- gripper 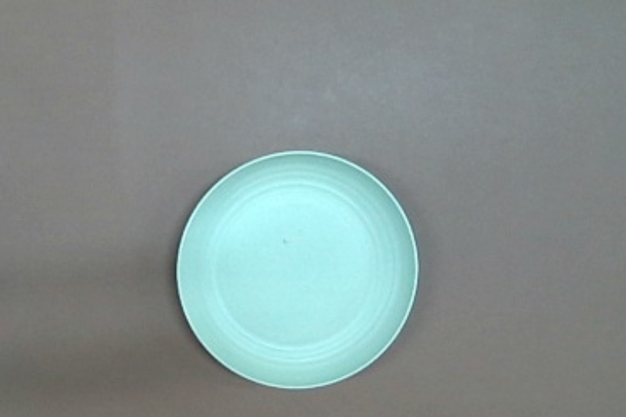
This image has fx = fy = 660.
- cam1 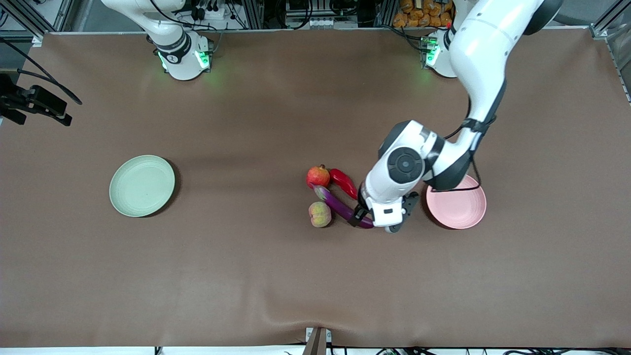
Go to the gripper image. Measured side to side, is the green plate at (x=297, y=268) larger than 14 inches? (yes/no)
no
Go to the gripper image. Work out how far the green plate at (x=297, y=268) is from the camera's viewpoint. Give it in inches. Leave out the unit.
24.6
